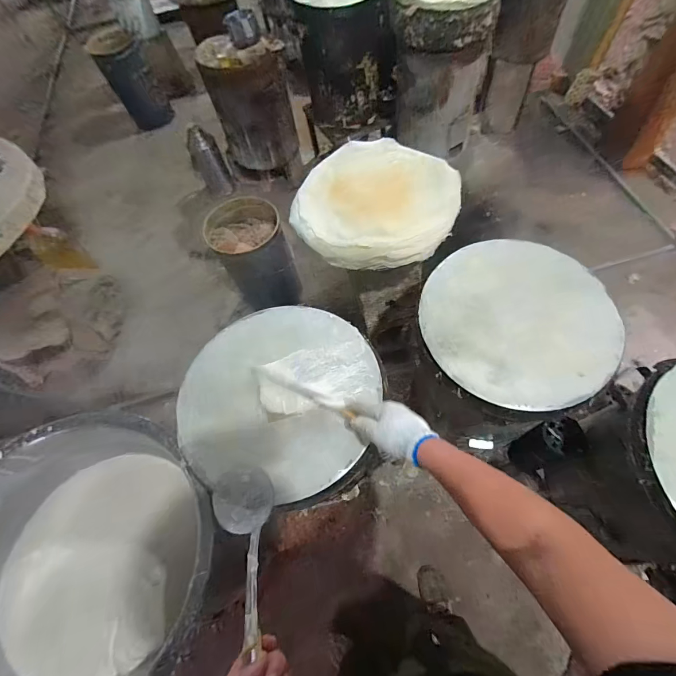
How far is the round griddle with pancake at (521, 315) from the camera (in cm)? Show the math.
Edges: (419, 328), (625, 328)
True size ≈ 42.0 cm
Size in the image = 625 - 419 = 206 px
Focal length ≈ 350 px
Distance from the camera = focal length × true size / size in the image = 350 × 42.0 / 206 = 71.4 cm
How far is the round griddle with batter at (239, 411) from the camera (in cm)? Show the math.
Edges: (177, 399), (382, 399)
True size ≈ 39.4 cm
Size in the image = 382 - 177 = 205 px
Distance from the camera = focal length × true size / size in the image = 350 × 39.4 / 205 = 67.3 cm
